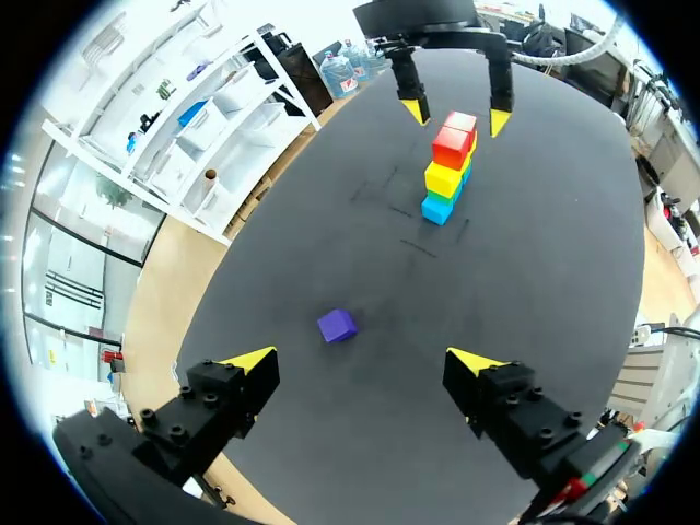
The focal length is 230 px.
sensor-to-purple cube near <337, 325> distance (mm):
255
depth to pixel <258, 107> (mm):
1299
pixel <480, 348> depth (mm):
224
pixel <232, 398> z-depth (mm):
60
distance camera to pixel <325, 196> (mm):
358
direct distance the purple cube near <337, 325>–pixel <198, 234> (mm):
2092
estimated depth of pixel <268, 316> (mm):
324
